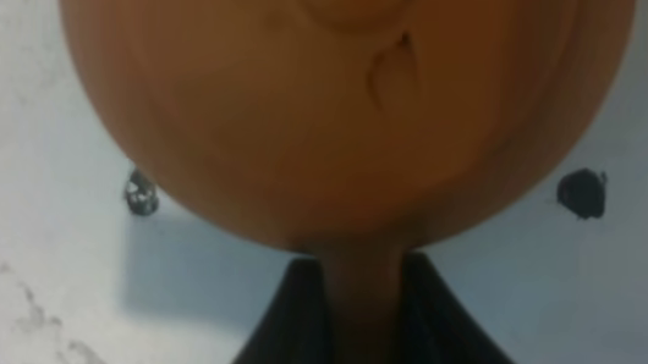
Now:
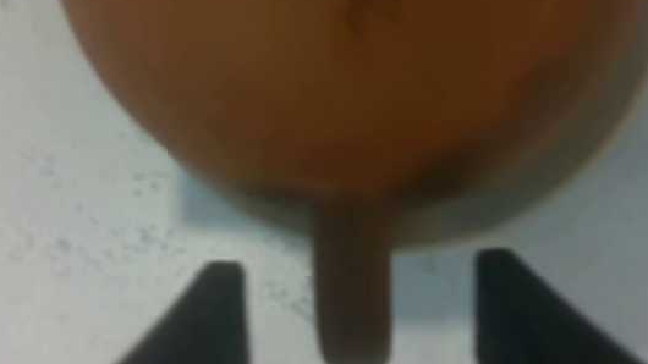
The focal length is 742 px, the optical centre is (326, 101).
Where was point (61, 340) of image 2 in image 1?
out of view
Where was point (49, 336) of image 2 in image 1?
out of view
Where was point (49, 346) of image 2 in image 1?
out of view
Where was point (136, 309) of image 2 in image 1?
out of view
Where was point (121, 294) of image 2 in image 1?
out of view
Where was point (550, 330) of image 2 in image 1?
on the gripper
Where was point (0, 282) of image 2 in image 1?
out of view
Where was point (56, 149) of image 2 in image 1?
out of view
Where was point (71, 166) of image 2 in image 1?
out of view
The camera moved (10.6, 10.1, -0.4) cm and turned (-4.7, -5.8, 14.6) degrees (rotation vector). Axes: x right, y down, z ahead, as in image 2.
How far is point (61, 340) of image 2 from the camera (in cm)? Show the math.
Same point in image 1: out of view, so can't triangulate
Depth by eye ≈ 17.9 cm
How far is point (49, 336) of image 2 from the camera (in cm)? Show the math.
Same point in image 1: out of view, so can't triangulate
Depth by eye ≈ 18.0 cm
